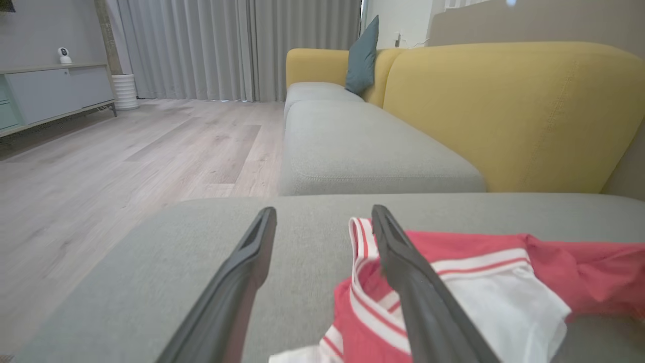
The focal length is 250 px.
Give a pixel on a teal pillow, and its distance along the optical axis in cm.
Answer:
(364,57), 173.7 cm

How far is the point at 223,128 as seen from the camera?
2197mm

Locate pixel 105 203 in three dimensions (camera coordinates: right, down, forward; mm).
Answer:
(-961, 51, 1056)

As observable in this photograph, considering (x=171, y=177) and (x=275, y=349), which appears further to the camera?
(x=171, y=177)

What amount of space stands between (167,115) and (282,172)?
2.489 metres

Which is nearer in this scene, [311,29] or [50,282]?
[50,282]

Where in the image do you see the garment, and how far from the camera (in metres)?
(479,288), 0.202 metres

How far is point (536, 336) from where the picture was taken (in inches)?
7.21

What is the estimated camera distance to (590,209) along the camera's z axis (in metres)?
0.435

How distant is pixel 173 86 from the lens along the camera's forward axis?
334.9 cm

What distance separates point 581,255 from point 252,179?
4.211ft

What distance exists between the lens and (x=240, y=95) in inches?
137.77

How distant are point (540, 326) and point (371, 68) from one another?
1808 mm

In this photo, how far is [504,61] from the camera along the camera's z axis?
0.681 metres

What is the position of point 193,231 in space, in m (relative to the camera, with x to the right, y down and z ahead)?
(-0.185, 0.056, 0.349)

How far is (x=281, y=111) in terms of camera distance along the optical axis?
117.03 inches

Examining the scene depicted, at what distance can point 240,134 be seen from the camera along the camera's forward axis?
80.67 inches

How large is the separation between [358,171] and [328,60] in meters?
2.343

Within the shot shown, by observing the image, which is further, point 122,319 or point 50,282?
point 50,282
